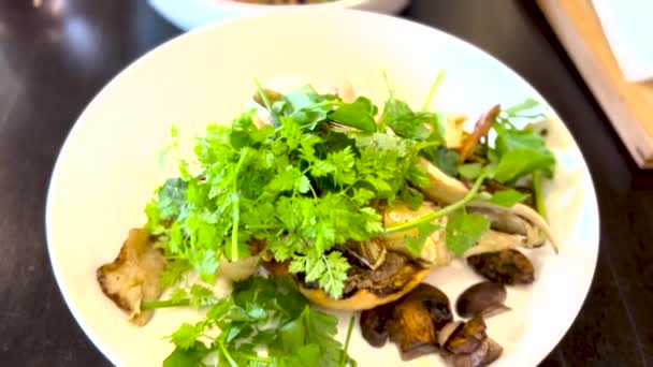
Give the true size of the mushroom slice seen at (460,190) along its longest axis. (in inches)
About 2.8 inches.
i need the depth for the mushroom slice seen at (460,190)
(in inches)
About 16.5 inches.
